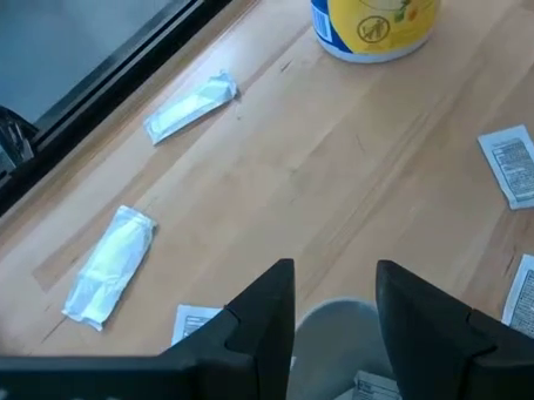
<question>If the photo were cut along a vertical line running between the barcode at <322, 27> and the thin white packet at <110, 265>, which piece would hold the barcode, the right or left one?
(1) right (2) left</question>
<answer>1</answer>
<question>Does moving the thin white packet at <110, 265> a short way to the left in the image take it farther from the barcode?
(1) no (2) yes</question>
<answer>2</answer>
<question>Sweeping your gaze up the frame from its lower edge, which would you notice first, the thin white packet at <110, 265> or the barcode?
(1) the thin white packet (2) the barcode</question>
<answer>1</answer>
